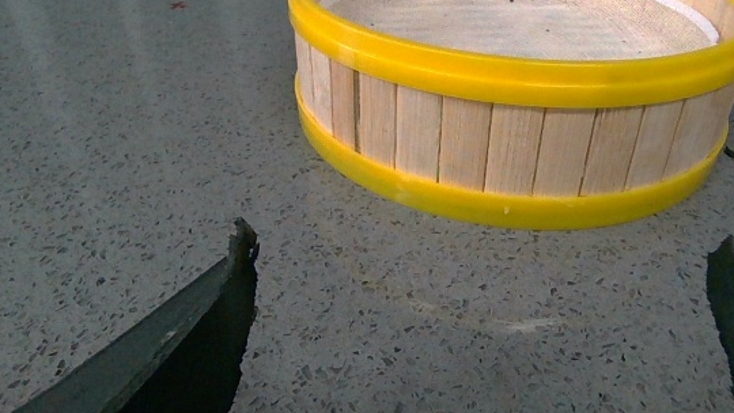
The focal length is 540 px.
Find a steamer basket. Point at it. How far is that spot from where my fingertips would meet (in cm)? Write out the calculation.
Where the fingertips would meet: pixel (475, 268), depth ≈ 10.2 cm
Steamer basket: pixel (460, 133), depth ≈ 18.9 cm
Forward = object depth - fingertip depth = 18.9 - 10.2 = 8.7 cm
Right of the fingertips ≈ 0.2 cm
Down from the fingertips ≈ -2.9 cm
Distance = sqrt(forward^2 + right^2 + down^2) = sqrt(8.7^2 + 0.2^2 + (-2.9)^2) = 9.2 cm
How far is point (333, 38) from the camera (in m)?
0.199
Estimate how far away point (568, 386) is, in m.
0.149
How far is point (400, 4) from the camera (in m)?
0.336
